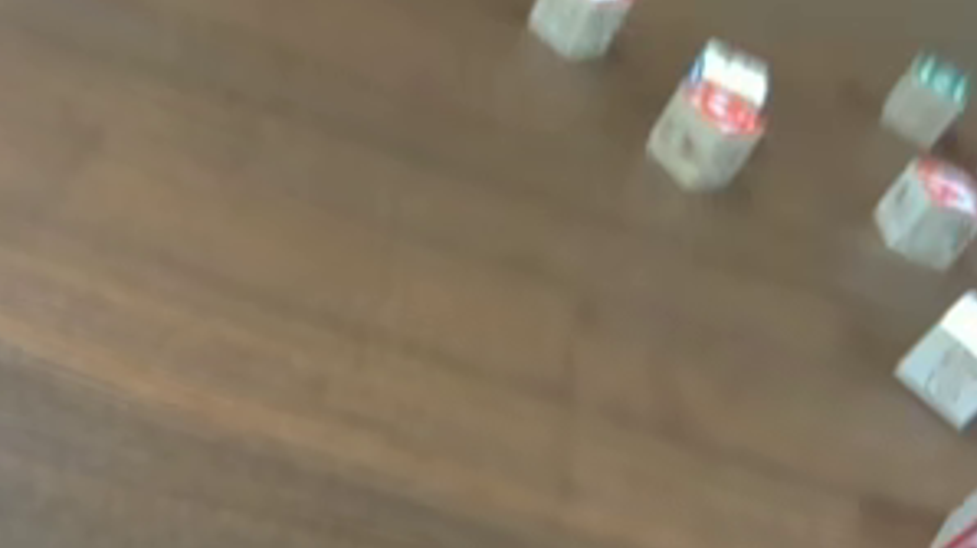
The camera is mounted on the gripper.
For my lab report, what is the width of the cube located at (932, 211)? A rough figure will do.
4 centimetres.
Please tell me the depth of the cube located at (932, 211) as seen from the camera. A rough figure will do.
45 centimetres.
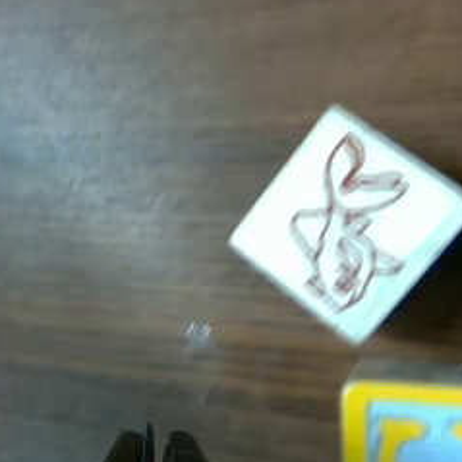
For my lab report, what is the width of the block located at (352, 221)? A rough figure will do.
3 centimetres.
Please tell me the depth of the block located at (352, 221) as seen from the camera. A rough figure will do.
10 centimetres.
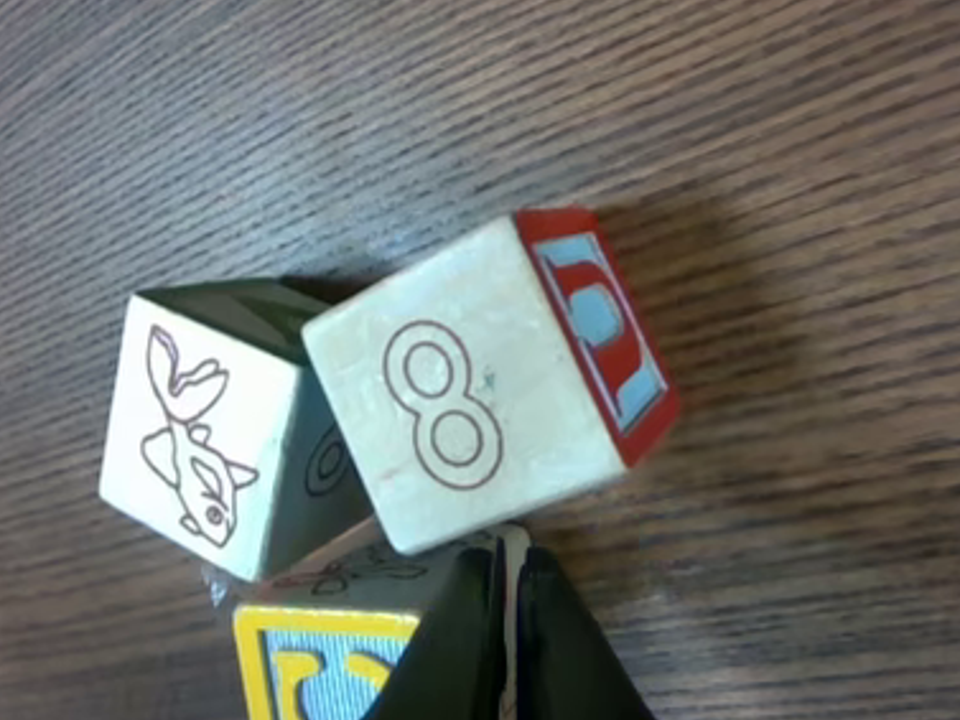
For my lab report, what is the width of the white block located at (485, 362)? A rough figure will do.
4 centimetres.
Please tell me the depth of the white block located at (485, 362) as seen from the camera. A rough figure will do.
9 centimetres.
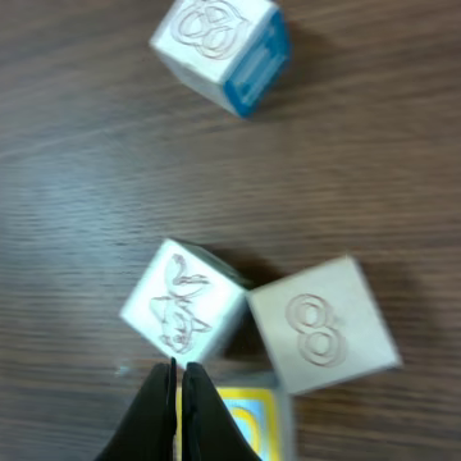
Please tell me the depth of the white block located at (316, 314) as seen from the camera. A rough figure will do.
11 centimetres.
